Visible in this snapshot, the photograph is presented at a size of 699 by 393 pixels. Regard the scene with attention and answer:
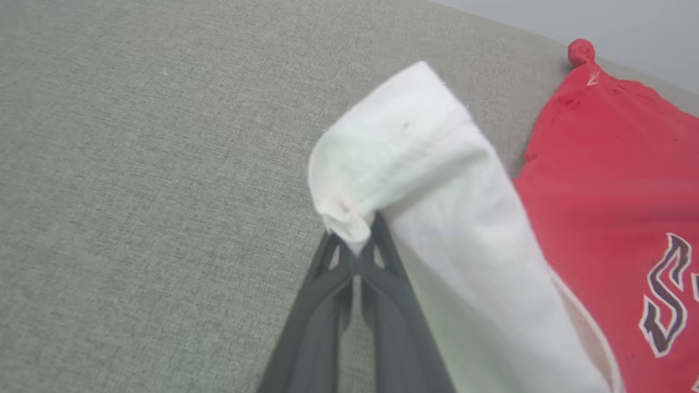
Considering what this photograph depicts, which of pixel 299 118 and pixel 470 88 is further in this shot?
pixel 470 88

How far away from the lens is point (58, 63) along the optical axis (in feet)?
0.72

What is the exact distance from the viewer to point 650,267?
191 mm

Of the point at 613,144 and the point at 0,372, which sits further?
the point at 613,144

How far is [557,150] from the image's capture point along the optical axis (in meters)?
0.24

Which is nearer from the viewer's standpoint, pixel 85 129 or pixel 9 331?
pixel 9 331

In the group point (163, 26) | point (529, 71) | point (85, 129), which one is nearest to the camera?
point (85, 129)

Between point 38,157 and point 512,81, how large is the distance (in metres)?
0.31

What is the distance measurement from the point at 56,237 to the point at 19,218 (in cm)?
2.1

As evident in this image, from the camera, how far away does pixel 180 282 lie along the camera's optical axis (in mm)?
153

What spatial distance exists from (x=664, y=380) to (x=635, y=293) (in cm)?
4.3

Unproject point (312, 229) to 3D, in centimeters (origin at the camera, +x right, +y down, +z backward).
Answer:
(-1.8, 1.6, -17.4)

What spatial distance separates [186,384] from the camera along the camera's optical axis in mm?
133

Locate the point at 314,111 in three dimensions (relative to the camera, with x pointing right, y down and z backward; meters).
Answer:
(-0.022, -0.053, -0.223)

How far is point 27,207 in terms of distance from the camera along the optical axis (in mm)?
162

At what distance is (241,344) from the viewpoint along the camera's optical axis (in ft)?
0.47

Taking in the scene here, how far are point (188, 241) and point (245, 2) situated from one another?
0.740 ft

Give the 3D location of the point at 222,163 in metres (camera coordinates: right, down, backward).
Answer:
(-0.065, -0.017, -0.189)

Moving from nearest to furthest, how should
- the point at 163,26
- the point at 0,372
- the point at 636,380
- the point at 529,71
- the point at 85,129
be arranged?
1. the point at 0,372
2. the point at 636,380
3. the point at 85,129
4. the point at 163,26
5. the point at 529,71

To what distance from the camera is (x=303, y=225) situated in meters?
0.17

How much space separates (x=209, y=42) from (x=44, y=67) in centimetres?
9.7

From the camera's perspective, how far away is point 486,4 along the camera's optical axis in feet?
1.78

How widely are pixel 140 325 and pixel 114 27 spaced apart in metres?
0.21
